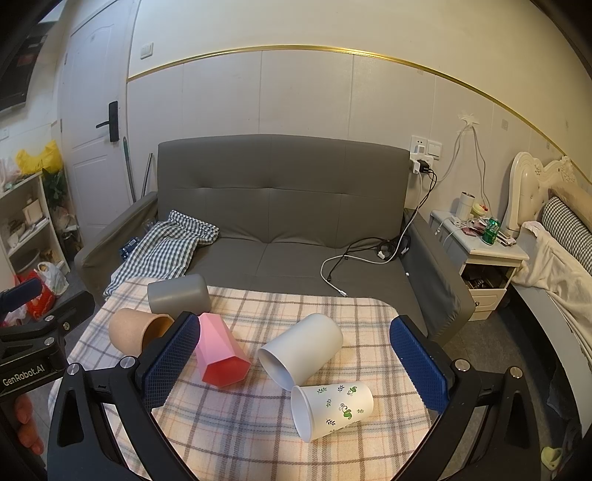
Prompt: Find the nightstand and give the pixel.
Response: 481,255

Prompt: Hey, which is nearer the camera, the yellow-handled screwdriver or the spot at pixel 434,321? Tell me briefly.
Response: I don't see the yellow-handled screwdriver anywhere in the frame.

